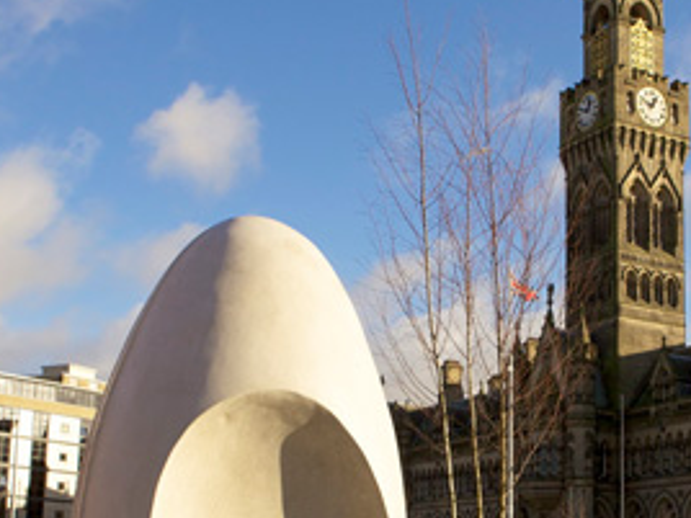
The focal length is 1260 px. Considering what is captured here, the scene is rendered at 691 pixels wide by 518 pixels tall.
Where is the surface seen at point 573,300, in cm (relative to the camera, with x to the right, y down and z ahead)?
(378, 69, 2063)

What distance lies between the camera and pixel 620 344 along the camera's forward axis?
7774 cm

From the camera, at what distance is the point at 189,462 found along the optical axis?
748 cm

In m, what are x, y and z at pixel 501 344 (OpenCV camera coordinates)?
(2.31, 1.26, 18.50)

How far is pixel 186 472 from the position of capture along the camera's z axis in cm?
746

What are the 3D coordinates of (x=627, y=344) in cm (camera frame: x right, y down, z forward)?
(1781, 536, 7826)

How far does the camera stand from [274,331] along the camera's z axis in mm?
7722

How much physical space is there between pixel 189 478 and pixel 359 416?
1148 mm

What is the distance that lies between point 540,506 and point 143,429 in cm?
6953

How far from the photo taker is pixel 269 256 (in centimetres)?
806

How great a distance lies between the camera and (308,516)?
798cm

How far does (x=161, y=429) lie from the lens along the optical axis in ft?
24.2

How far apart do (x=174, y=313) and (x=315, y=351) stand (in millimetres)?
892

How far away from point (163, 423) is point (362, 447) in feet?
4.19

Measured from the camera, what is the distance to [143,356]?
7.70 m

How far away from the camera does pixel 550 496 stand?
73518 mm
